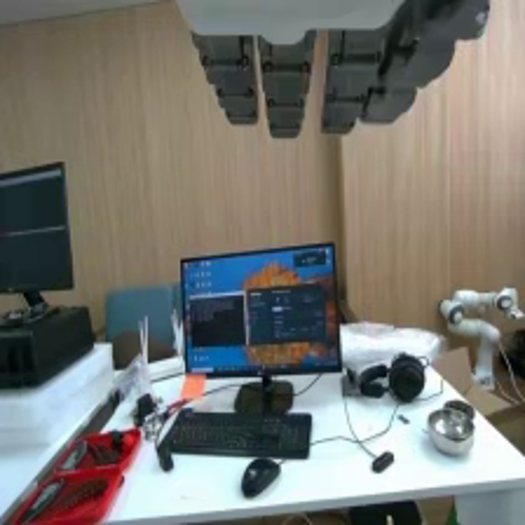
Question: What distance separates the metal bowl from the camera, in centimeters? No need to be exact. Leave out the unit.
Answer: 81

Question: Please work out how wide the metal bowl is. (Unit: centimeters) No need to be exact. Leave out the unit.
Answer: 10

